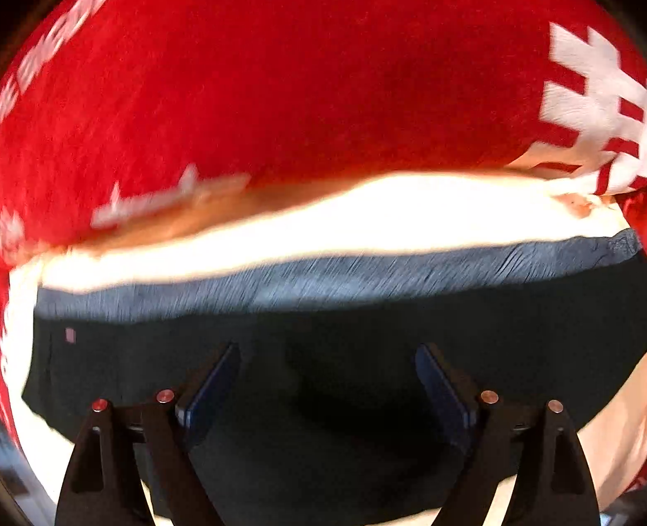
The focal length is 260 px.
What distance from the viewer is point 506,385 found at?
0.124 m

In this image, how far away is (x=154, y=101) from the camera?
12.3 cm

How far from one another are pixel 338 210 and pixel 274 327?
10.6 centimetres

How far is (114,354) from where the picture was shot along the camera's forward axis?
18.3 centimetres

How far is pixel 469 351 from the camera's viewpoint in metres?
0.145

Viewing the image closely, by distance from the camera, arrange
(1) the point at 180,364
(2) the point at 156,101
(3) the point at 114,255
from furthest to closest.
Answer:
(3) the point at 114,255, (1) the point at 180,364, (2) the point at 156,101

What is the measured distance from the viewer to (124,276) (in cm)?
22.5

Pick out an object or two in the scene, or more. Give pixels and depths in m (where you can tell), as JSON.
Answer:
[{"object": "lighter blue-grey ribbed band", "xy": [346, 277]}, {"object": "dark pants", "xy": [346, 426], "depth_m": 0.132}, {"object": "tiny pale tag", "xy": [70, 335]}]

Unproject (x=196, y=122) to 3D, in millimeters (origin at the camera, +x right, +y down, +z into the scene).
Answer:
(-90, -101, 145)

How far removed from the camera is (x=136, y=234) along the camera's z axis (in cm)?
22.1

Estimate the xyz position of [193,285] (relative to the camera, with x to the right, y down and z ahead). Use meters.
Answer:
(-0.116, 0.019, 0.206)

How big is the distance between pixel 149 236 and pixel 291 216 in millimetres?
159

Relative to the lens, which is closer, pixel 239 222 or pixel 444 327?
pixel 444 327

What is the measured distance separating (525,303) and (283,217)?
218mm

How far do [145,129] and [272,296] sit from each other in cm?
16.9

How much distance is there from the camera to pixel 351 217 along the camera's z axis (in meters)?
0.200

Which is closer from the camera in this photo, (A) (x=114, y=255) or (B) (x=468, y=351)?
(B) (x=468, y=351)

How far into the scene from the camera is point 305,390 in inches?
5.91
